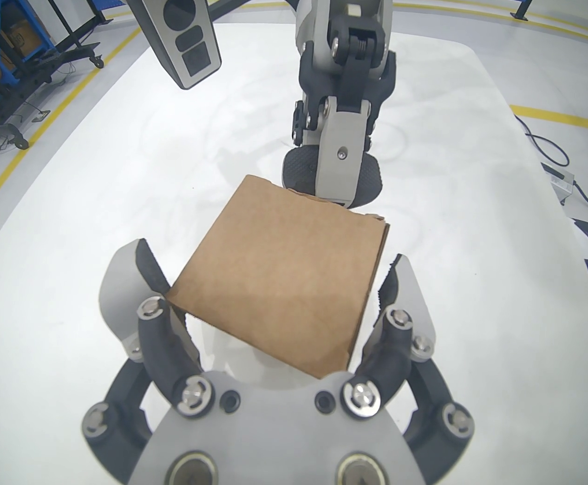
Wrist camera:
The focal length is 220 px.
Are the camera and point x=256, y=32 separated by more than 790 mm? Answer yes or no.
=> No
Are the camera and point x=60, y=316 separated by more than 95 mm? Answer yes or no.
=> Yes
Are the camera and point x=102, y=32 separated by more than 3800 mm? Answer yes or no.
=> No
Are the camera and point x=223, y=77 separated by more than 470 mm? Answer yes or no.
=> No
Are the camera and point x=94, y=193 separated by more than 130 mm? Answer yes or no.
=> Yes
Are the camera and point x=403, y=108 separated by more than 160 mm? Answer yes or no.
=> Yes
